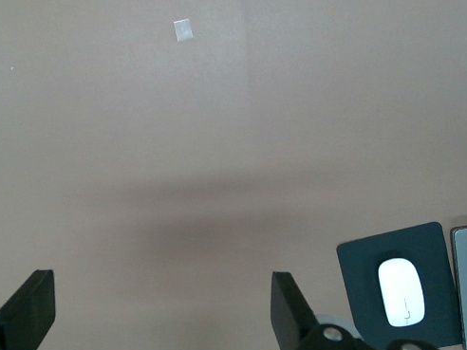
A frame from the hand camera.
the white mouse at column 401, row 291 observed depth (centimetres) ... 56.0
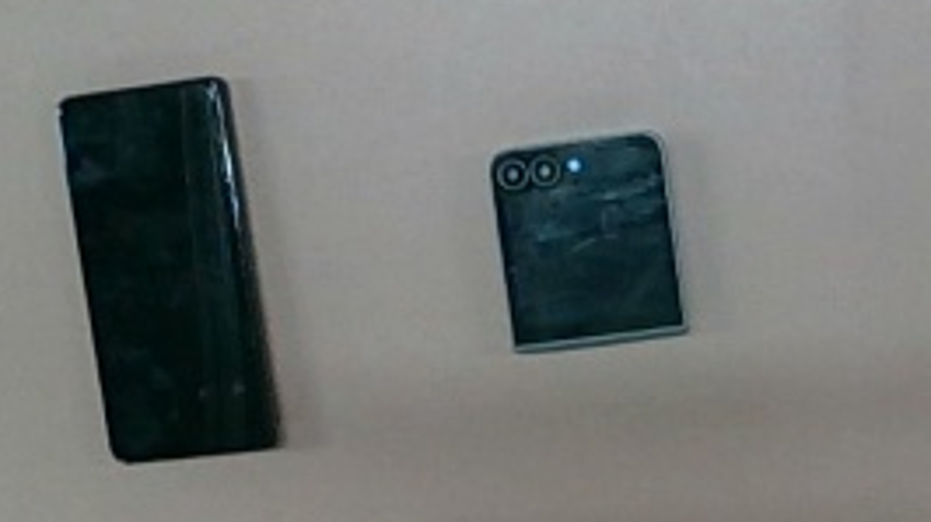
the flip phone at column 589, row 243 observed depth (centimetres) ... 55.5
